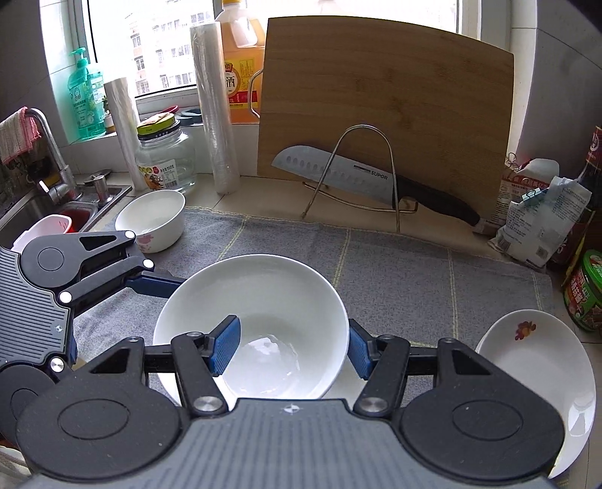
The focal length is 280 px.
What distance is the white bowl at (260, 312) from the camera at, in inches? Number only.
6.7
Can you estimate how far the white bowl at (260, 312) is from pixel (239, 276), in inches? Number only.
1.0
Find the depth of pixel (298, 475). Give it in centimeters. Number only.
3.6
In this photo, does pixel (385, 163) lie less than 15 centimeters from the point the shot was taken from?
no
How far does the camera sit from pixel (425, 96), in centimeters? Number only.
28.8
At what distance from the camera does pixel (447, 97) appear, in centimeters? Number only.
27.8
